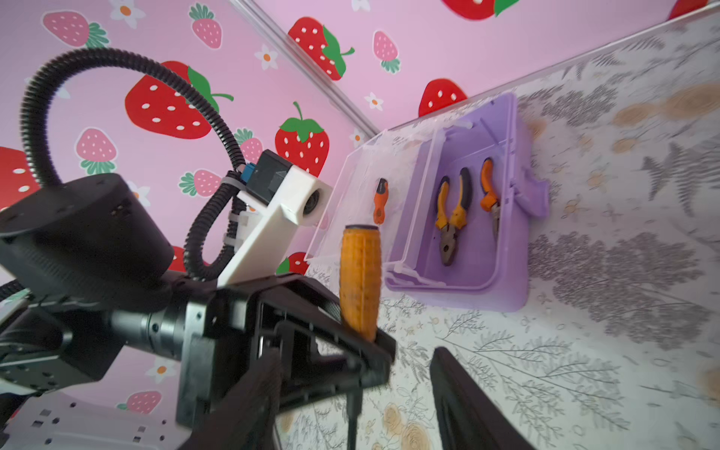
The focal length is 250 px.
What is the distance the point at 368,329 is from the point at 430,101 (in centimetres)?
62.3

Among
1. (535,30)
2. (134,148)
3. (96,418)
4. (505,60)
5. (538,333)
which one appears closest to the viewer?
(538,333)

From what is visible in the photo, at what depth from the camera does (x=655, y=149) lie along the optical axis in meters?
0.246

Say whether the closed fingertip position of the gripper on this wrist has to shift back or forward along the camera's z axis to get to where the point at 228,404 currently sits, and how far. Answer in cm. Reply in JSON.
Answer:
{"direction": "back", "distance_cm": 2.7}

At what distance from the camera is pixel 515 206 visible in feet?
0.906

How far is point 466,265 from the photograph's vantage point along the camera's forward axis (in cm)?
33.9

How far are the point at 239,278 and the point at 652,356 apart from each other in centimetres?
29.7

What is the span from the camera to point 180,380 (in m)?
0.128

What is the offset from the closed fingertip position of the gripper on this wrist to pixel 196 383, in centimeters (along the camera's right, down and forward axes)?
(-7.9, 2.6, 3.1)

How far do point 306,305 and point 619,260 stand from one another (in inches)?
10.91

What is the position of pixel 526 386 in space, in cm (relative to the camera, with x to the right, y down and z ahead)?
(15.7, 14.3, 23.1)

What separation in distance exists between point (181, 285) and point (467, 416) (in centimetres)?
18.6

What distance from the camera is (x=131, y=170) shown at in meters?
0.581

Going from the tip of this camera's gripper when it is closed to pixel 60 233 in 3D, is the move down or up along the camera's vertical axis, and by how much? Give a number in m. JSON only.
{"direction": "up", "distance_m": 0.044}

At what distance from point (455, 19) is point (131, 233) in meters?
0.548

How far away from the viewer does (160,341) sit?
0.538ft

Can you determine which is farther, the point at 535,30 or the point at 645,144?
the point at 535,30

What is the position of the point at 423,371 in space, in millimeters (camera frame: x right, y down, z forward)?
(84, 177, 313)

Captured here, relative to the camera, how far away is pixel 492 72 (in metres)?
0.489

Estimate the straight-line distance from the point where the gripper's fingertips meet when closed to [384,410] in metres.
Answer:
0.298

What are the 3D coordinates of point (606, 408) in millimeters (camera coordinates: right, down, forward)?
(189, 134, 190)

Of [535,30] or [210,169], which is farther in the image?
[210,169]

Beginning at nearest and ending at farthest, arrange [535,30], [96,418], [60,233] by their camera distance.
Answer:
[60,233] → [96,418] → [535,30]

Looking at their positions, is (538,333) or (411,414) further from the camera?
(411,414)

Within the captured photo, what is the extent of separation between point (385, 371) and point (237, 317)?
0.085 m

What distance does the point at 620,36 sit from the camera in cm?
35.0

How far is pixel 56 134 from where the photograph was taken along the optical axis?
1.706 feet
